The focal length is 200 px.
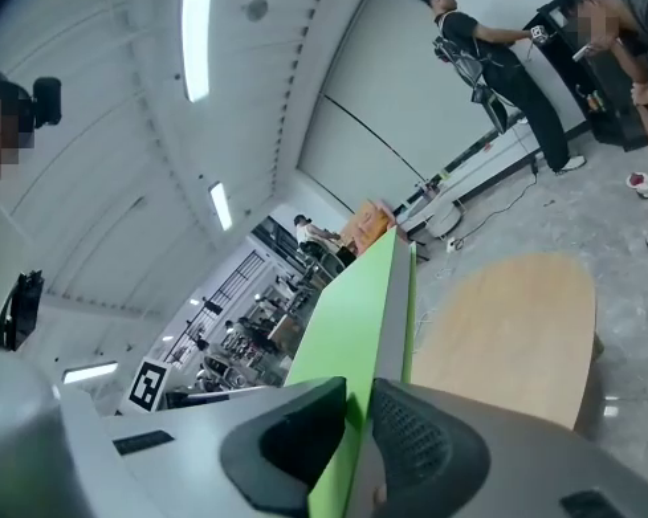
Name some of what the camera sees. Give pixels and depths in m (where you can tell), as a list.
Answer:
- book [355,323]
- table [514,337]: 0.345 m

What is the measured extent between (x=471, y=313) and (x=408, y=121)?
9.665 ft

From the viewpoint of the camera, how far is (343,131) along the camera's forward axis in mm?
3245

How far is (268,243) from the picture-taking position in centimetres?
566.0

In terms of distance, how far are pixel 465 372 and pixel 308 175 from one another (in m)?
4.876

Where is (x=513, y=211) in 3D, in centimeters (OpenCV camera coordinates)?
(169.4, -49.7, 133.8)

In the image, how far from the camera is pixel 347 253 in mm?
3134

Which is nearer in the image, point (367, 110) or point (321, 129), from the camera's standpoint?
point (367, 110)

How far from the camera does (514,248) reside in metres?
1.083

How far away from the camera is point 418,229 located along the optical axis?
3404mm

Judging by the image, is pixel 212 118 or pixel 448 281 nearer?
pixel 448 281

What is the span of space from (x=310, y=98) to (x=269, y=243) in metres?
3.710

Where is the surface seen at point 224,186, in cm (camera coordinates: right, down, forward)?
(-182.8, -133.8, 353.2)

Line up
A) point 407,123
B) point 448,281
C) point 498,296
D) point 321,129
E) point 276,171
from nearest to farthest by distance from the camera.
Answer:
point 498,296, point 448,281, point 407,123, point 321,129, point 276,171

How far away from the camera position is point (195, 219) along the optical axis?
3444 millimetres

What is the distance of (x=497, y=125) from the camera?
119.5 centimetres

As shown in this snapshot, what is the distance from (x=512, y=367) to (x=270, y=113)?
160.11 inches

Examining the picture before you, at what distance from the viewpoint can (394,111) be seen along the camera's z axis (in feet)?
8.101
